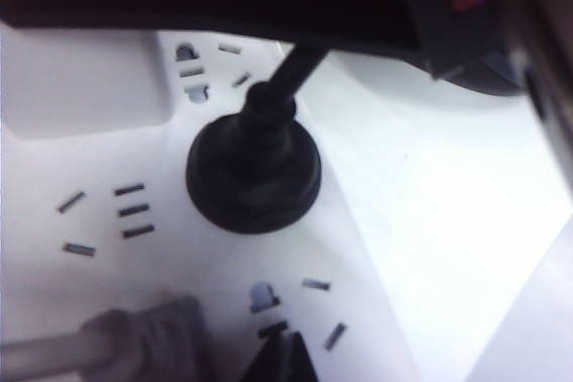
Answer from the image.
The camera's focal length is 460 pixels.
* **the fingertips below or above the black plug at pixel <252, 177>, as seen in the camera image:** Below.
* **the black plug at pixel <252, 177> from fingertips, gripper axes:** Left by 1.2 cm, then up by 1.4 cm, then forward by 3.9 cm.
